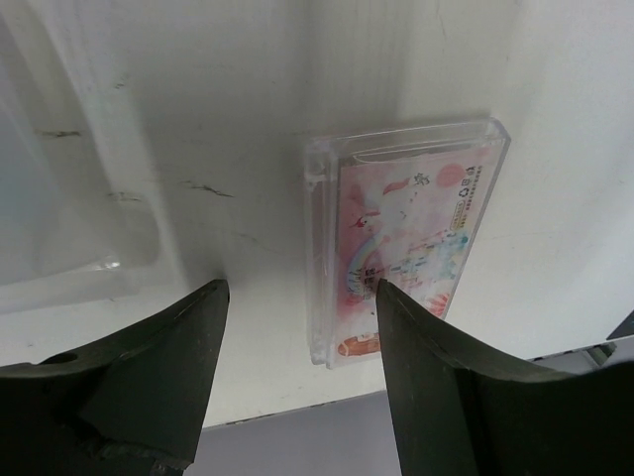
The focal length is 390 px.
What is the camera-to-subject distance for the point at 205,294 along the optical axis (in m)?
0.123

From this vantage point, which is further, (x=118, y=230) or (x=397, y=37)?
(x=118, y=230)

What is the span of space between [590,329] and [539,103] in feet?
0.659

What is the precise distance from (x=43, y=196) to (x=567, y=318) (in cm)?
27.4

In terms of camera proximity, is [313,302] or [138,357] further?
[313,302]

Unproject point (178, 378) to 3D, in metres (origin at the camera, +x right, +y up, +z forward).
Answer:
(-0.035, -0.034, 0.098)

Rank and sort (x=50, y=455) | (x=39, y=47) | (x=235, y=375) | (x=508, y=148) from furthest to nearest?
(x=235, y=375), (x=508, y=148), (x=39, y=47), (x=50, y=455)

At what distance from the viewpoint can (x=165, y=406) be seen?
9.0 centimetres

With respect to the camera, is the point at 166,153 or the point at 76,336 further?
the point at 76,336

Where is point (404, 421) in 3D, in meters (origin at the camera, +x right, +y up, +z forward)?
(0.023, -0.048, 0.103)

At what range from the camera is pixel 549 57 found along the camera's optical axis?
0.116 meters

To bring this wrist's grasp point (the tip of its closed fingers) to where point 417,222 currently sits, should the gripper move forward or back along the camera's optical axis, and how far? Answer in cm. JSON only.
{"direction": "back", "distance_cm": 1.9}

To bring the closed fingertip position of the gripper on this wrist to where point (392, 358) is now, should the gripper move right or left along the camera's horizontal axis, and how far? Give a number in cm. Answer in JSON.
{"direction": "right", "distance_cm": 2.9}

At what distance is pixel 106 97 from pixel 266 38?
43mm

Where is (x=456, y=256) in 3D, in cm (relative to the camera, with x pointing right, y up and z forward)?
(5.3, -0.5, 14.8)

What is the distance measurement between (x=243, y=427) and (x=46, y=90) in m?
0.257

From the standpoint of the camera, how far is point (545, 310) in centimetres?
22.5

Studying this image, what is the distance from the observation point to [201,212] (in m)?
0.125

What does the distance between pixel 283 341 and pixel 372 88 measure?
0.122m

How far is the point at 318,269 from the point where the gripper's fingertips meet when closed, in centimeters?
1.0

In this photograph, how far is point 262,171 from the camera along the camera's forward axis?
0.393 feet

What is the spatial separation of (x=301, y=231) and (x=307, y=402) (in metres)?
0.139

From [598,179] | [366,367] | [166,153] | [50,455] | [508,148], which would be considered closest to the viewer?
[50,455]

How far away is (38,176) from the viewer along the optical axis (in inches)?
4.14

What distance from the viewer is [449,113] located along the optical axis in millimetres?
121

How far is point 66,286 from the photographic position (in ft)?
0.438

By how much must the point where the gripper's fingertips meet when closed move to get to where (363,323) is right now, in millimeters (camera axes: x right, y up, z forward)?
(25, -16, 10)
